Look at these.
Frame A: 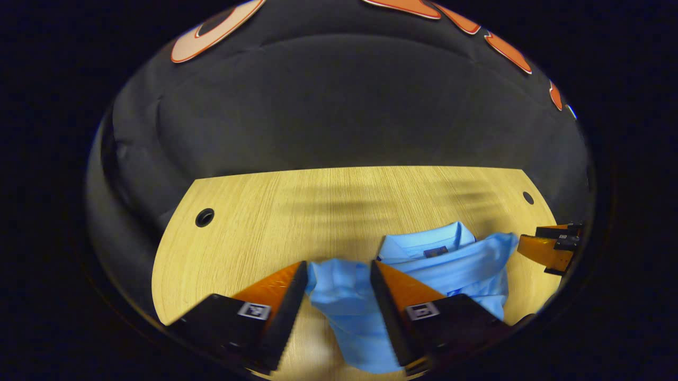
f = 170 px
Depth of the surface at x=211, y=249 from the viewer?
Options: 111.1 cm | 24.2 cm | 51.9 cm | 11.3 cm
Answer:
24.2 cm
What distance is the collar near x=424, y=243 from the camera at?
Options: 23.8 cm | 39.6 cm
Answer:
23.8 cm
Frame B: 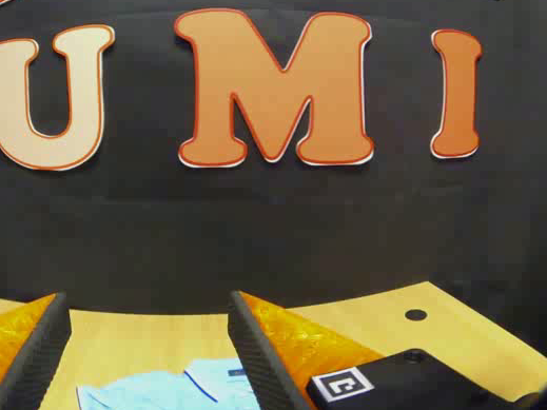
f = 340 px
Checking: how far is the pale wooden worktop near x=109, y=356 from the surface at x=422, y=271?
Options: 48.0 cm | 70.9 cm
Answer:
70.9 cm
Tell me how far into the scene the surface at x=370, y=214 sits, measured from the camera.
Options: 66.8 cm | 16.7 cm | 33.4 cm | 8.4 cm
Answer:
66.8 cm
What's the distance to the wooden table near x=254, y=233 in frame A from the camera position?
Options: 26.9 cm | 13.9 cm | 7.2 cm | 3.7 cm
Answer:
26.9 cm
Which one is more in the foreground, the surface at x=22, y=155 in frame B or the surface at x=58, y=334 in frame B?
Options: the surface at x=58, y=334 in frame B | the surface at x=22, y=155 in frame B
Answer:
the surface at x=58, y=334 in frame B
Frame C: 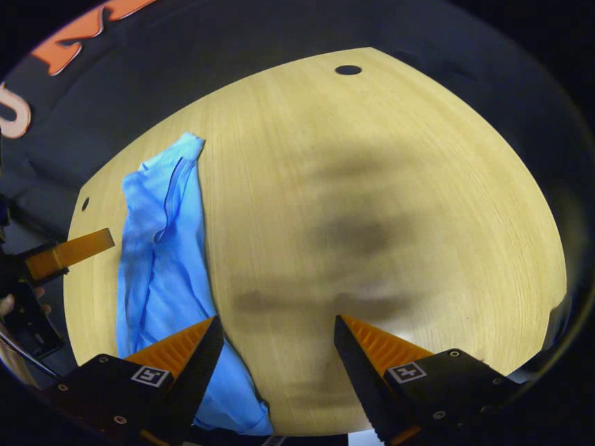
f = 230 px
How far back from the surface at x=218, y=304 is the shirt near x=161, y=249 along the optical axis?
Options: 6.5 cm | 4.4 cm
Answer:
4.4 cm
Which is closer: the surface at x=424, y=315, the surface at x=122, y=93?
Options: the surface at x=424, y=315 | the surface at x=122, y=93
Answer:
the surface at x=424, y=315
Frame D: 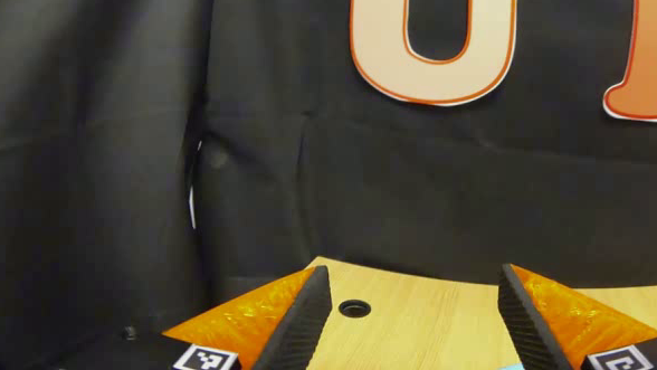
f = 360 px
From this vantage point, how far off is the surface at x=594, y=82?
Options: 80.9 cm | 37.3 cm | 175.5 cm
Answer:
37.3 cm
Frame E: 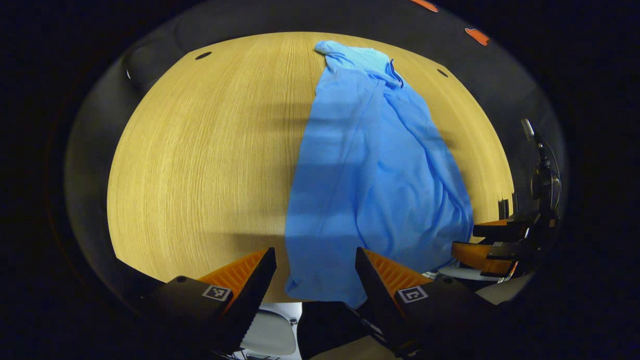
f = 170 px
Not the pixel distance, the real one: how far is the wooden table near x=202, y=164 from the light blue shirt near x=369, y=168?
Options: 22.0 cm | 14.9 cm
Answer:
22.0 cm
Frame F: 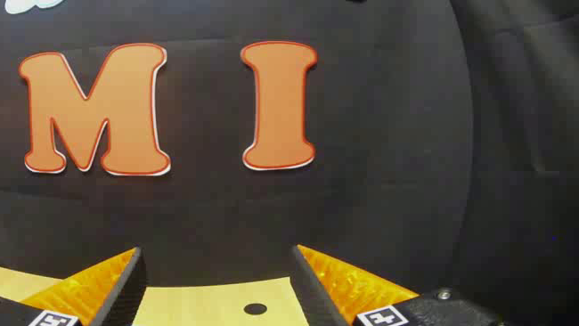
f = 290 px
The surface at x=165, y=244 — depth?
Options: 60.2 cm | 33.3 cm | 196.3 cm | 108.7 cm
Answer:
60.2 cm
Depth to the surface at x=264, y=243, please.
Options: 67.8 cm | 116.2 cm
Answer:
67.8 cm
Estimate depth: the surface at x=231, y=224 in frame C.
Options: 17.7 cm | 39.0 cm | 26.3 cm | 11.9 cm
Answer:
26.3 cm
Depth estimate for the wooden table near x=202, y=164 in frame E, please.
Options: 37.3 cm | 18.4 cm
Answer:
18.4 cm
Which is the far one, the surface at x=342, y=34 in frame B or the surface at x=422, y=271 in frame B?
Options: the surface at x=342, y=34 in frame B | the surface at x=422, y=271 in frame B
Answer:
the surface at x=422, y=271 in frame B
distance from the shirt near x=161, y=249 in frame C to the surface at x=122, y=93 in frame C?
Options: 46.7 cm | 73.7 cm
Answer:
46.7 cm
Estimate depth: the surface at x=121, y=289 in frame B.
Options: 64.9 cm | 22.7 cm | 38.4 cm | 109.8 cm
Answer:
64.9 cm
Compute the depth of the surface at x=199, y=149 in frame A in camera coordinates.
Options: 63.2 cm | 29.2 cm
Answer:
29.2 cm
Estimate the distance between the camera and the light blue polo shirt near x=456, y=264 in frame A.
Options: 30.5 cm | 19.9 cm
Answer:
19.9 cm
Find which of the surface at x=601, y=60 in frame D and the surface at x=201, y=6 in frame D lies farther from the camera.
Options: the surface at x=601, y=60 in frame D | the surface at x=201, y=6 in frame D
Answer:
the surface at x=201, y=6 in frame D
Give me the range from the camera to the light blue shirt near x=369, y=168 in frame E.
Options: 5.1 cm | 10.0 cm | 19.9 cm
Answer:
19.9 cm
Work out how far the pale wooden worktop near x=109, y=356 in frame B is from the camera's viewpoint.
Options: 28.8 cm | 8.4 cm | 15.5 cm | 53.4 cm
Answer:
53.4 cm
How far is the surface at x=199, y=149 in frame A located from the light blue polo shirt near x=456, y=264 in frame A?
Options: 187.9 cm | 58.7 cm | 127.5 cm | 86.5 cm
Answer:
58.7 cm
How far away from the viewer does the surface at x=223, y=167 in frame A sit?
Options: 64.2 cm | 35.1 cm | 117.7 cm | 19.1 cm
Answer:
35.1 cm
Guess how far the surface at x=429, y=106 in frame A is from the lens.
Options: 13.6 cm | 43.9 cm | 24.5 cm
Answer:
24.5 cm
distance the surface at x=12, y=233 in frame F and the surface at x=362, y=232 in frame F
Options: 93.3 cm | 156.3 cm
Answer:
93.3 cm
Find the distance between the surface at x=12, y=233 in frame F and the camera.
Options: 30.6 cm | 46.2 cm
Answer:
46.2 cm
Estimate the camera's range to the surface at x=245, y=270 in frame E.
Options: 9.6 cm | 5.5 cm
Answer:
9.6 cm
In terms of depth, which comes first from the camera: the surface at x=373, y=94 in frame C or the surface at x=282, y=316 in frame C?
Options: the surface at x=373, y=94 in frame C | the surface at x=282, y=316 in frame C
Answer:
the surface at x=282, y=316 in frame C
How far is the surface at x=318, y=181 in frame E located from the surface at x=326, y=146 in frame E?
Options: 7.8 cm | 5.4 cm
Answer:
5.4 cm
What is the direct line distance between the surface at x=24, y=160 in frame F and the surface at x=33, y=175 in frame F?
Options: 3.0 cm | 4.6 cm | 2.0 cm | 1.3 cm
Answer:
4.6 cm
